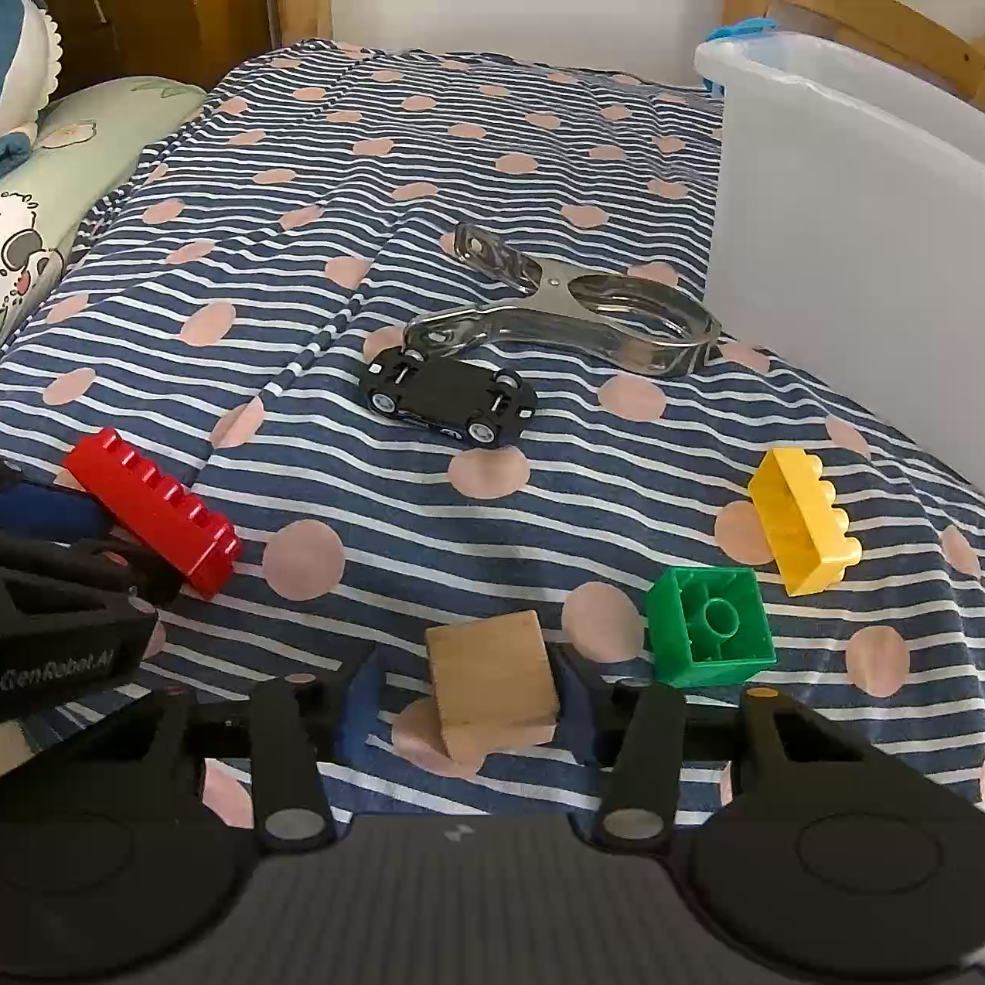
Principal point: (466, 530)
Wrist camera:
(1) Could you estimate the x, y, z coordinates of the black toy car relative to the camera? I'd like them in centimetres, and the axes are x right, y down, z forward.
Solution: (-0.5, -4.1, 19.9)
